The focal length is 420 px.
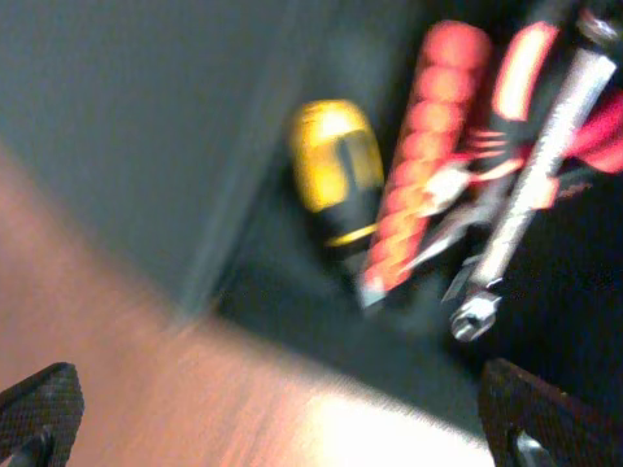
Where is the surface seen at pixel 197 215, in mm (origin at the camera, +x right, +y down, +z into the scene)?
(-64, -10, 233)

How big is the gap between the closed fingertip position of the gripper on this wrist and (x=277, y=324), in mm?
108

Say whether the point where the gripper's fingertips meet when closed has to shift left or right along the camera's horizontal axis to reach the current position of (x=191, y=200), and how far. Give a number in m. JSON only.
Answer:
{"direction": "left", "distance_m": 0.059}

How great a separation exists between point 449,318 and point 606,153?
10.8 cm

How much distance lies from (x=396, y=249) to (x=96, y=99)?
0.572 feet

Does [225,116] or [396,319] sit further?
[396,319]

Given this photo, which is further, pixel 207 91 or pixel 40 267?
pixel 40 267

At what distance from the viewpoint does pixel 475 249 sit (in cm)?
21.5

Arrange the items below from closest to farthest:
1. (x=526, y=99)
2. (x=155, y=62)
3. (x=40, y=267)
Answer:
(x=526, y=99), (x=155, y=62), (x=40, y=267)

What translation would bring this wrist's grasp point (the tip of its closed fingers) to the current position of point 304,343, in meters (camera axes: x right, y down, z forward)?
(0.004, 0.017, 0.103)

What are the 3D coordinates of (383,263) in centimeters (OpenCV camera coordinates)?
(3.6, 1.6, 21.9)

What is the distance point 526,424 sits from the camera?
81 mm

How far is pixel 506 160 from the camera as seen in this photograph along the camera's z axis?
192 millimetres

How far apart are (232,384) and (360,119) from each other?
184 millimetres

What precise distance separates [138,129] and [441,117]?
152mm

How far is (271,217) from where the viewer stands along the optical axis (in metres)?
0.230

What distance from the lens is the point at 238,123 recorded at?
21.4 centimetres

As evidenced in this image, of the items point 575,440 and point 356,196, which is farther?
point 356,196

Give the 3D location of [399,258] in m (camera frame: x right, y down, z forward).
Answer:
(0.044, 0.013, 0.220)

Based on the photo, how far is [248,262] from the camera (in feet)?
0.790

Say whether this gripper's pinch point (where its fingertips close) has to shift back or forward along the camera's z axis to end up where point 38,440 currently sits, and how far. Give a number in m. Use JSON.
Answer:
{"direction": "back", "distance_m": 0.018}

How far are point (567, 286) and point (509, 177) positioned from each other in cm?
7.4

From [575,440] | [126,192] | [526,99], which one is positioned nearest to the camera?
[575,440]

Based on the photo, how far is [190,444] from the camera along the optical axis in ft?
0.970

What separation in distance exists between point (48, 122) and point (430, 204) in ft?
0.678

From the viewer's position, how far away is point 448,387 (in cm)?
21.5

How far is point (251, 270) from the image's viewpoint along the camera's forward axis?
0.240 m
